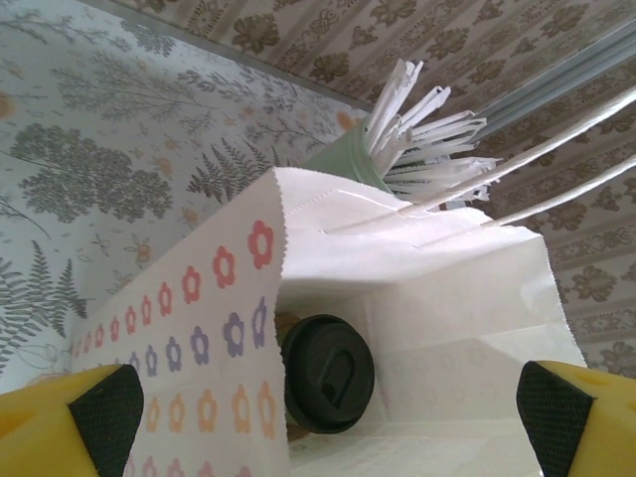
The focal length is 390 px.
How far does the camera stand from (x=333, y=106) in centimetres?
63.1

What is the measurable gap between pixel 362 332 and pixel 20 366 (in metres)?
0.258

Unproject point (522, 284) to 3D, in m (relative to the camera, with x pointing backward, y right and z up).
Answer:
(-0.244, 0.127, -0.029)

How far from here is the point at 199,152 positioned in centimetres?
42.7

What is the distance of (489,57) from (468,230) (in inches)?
23.81

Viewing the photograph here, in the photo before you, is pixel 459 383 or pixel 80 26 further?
pixel 80 26

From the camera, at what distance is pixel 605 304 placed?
702 millimetres

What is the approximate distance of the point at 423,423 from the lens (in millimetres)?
289

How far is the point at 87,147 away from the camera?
0.348m

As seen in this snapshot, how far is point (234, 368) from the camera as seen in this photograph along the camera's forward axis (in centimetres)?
11.9

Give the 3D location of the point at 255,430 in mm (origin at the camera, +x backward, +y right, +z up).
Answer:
(-108, -18, -54)

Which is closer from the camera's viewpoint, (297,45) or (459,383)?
(459,383)

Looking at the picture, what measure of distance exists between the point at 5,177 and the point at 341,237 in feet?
0.910

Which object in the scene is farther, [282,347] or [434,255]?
[282,347]

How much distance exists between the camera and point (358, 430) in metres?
0.314

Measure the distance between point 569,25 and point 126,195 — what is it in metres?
0.735

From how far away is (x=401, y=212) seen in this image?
16.2 cm

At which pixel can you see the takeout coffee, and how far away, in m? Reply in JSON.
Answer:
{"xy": [328, 373], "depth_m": 0.286}
